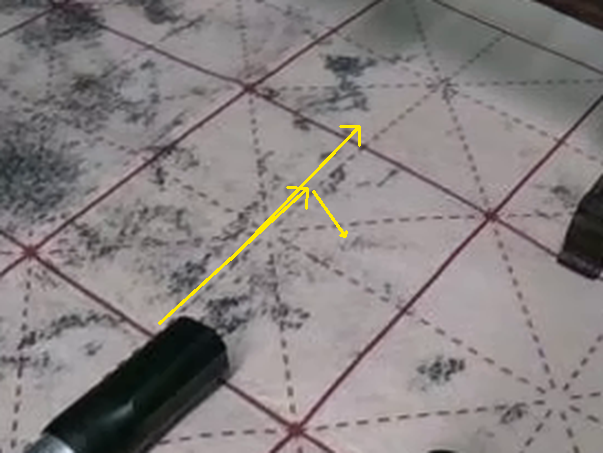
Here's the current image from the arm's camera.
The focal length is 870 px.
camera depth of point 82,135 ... 30.3 cm
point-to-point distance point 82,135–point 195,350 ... 11.4 cm
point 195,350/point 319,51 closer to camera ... point 195,350
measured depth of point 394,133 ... 30.5 cm
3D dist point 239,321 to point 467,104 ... 12.7 cm
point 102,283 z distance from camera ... 25.5 cm
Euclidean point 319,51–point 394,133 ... 5.5 cm
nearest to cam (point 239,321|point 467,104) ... point 239,321
